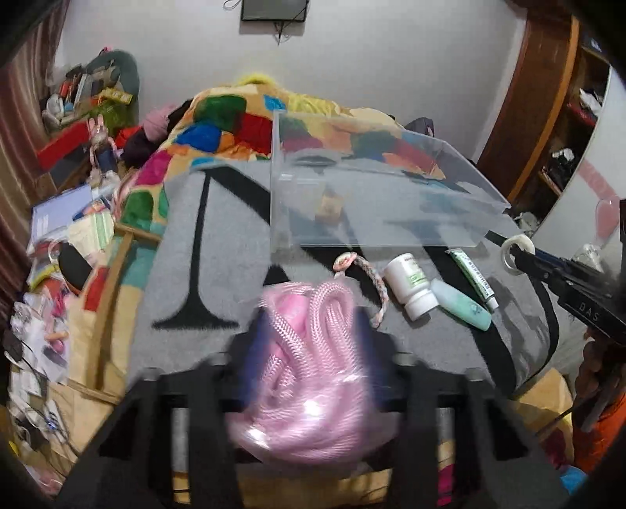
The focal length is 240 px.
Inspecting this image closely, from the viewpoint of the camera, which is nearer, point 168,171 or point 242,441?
point 242,441

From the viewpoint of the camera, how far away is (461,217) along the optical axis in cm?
20.7

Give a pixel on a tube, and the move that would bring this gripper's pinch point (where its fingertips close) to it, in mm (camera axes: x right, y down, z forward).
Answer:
[472, 276], offset (162, -11, 75)

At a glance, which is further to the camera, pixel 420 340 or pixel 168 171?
pixel 168 171

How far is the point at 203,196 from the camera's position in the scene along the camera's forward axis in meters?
0.239

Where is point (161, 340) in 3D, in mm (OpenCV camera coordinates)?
(-105, 61, 135)

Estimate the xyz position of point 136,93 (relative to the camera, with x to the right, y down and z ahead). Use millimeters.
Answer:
(-1185, -1072, 1010)

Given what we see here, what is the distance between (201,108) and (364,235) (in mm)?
653

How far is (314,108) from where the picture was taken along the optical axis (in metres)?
0.763

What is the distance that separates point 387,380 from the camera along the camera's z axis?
7.2cm

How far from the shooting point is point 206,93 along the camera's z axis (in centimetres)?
60.6

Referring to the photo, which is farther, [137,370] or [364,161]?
[364,161]

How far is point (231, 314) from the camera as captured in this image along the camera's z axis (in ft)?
0.522

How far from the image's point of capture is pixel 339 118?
264 mm

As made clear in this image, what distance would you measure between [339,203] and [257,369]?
0.433 feet

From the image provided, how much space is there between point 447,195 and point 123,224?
1.463 ft

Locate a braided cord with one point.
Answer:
[377,281]

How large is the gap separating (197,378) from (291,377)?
40 mm

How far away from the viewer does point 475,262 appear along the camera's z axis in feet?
0.767
